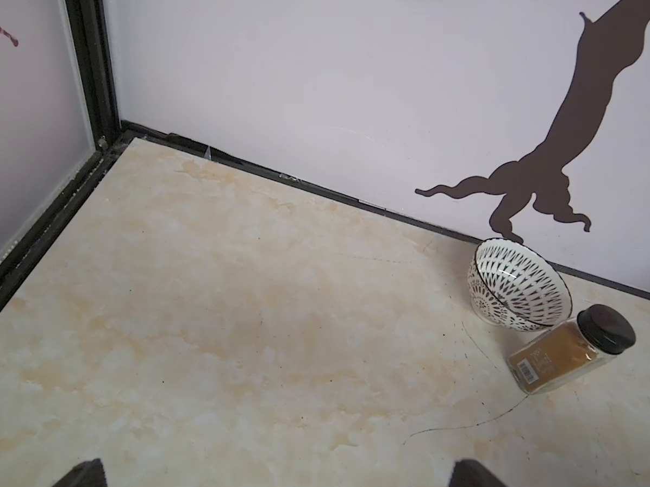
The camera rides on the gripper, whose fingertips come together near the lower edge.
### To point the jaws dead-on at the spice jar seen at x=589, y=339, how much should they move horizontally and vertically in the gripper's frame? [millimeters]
287 mm right / 109 mm down.

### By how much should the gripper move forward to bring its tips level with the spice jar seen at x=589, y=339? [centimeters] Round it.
Roughly 21 cm.

